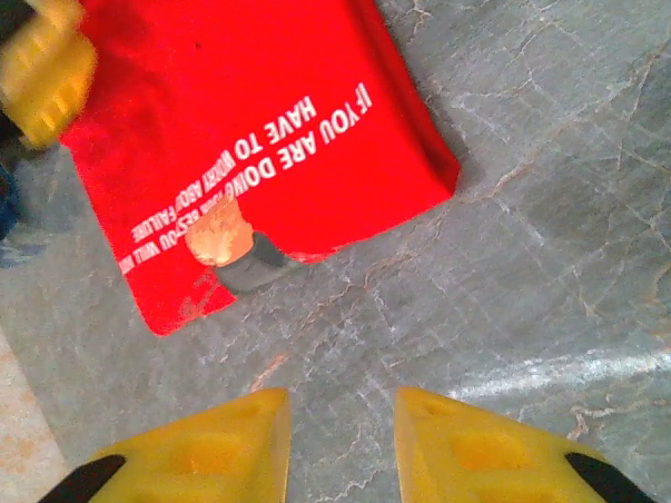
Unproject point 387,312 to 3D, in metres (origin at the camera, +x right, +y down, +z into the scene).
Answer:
(0.024, 0.028, 0.200)

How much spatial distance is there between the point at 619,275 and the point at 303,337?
155 millimetres

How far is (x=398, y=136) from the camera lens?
15.7 centimetres

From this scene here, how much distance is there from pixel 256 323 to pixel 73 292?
26.1cm

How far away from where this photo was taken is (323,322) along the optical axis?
22.8cm

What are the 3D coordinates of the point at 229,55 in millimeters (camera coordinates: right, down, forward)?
(-46, -86, 189)

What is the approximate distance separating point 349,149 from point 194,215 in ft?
0.358

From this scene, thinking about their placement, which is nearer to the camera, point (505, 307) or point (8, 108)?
point (505, 307)

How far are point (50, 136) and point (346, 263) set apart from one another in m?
0.162

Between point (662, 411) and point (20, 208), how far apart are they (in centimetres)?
53.1

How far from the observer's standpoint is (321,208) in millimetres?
181

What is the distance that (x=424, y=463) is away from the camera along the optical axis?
6.5 centimetres

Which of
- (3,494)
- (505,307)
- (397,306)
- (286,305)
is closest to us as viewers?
(505,307)

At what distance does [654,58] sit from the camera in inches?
4.65

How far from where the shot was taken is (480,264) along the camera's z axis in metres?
0.167

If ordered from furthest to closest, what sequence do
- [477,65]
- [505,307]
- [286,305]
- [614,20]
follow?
[286,305]
[505,307]
[477,65]
[614,20]

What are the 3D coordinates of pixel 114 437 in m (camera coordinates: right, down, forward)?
(-0.241, 0.203, 0.477)

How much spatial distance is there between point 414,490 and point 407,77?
136 millimetres

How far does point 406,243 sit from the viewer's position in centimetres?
18.4

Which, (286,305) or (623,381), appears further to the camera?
(286,305)

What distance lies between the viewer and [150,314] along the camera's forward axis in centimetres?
29.0

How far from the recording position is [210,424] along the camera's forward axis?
7.4 cm

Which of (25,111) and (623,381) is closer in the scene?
(623,381)
